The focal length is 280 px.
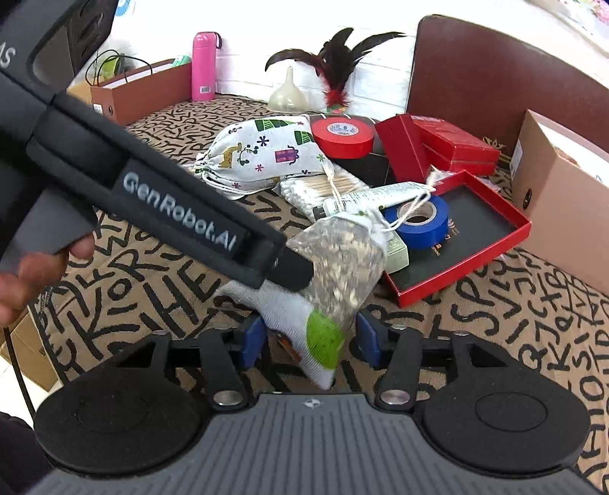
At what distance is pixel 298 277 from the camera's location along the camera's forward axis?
0.12 m

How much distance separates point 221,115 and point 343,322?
0.53 meters

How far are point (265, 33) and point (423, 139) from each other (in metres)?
0.48

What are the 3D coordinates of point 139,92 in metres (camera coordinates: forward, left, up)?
(0.504, 0.406, 0.360)

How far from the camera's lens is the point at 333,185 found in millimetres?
279

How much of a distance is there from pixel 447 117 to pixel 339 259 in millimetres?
461

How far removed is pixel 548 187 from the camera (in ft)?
0.67

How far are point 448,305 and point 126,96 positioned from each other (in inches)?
28.18

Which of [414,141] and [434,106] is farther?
[434,106]

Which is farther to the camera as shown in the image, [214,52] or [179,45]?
[179,45]

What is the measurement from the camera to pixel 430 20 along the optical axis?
1.147 feet

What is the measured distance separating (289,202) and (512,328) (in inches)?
9.49

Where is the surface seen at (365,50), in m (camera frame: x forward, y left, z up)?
(0.420, -0.097, 0.354)

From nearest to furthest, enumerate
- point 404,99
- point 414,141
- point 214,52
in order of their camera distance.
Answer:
point 414,141 < point 404,99 < point 214,52

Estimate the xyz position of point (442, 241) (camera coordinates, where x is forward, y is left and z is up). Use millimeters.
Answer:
(226, -112, 4)

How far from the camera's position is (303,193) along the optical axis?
275 mm

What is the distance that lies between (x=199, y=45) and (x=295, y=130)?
52.5cm

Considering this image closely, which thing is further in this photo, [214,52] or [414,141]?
[214,52]

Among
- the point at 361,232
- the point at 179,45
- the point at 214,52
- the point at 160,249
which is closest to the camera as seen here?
the point at 361,232

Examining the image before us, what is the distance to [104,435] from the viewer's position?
0.04 m

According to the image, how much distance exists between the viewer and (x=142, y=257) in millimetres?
223

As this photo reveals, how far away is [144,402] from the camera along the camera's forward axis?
48 millimetres

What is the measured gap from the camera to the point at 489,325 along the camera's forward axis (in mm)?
184
